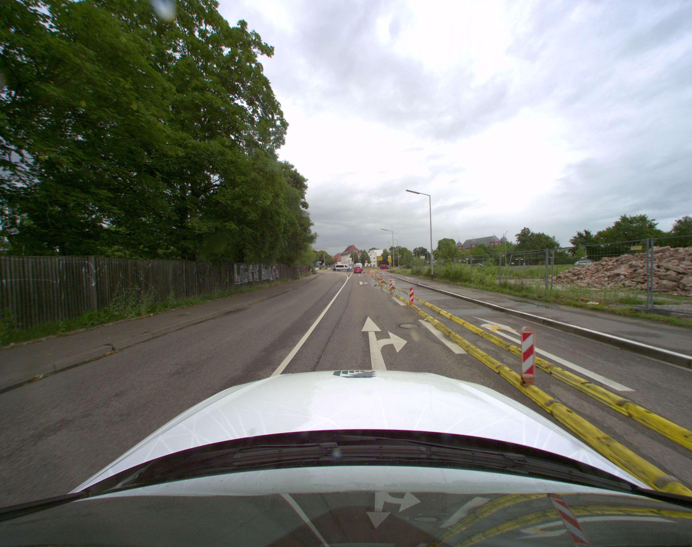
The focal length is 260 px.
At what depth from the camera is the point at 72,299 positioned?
7158 millimetres

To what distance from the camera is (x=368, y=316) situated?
294 inches

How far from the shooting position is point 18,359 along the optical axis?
14.3 ft

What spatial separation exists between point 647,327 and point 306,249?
2521cm

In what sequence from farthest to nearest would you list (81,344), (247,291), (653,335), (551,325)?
(247,291)
(551,325)
(81,344)
(653,335)

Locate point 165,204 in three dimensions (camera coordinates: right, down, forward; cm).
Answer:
(-669, -242, 934)

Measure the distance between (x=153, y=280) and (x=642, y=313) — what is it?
15462mm

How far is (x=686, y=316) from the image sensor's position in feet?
19.3

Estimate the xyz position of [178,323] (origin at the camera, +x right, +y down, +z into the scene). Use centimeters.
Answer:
(-485, 141, 728)

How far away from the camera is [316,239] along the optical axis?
2595cm

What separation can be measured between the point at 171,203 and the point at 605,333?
13211 millimetres

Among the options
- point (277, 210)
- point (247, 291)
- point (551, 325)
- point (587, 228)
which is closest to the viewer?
point (551, 325)

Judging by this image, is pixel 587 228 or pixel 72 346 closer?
pixel 72 346

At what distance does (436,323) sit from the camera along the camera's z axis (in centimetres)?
659

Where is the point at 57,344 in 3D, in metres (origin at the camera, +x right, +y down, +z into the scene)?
(-5.88, 1.43, 5.19)

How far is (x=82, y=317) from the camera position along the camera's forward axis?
269 inches

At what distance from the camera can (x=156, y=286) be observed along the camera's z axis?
10184 mm

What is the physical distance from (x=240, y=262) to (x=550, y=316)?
16.7 metres

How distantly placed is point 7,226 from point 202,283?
257 inches

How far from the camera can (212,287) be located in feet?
46.1

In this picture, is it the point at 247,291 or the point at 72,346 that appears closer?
the point at 72,346

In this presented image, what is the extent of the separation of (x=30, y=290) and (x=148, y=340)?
3.46 meters
